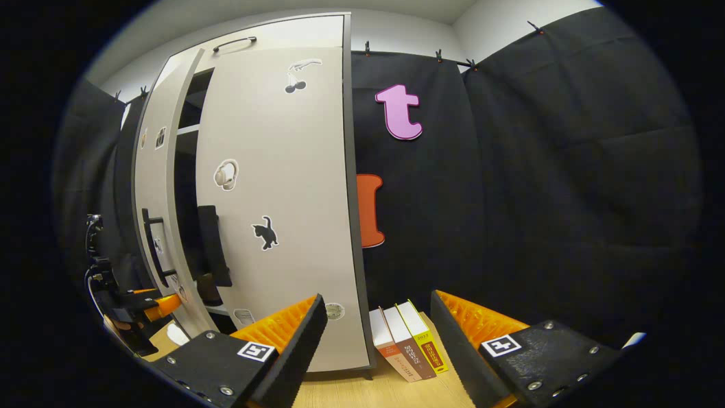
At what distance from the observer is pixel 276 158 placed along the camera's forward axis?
314 millimetres

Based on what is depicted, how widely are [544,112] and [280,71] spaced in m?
0.901

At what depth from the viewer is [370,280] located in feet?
2.664

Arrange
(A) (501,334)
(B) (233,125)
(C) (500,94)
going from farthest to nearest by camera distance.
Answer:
(C) (500,94), (B) (233,125), (A) (501,334)

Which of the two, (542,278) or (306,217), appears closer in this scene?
(306,217)

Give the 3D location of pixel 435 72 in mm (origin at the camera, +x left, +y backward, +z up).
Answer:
(-353, -839, 728)

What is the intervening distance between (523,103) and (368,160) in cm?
73.6

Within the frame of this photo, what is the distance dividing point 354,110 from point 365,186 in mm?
344

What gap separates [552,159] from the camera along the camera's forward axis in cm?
56.7

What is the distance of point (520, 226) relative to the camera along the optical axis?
0.723m

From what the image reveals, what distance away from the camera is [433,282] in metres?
0.840

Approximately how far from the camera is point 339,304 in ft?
1.189

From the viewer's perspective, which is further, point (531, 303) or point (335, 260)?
point (531, 303)

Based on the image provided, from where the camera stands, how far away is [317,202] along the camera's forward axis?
340mm

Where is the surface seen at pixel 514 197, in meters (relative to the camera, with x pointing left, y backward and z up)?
(-0.631, -0.747, 0.020)

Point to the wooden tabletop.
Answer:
[372,400]

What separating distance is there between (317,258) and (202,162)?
0.860ft

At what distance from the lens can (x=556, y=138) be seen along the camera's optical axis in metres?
0.525
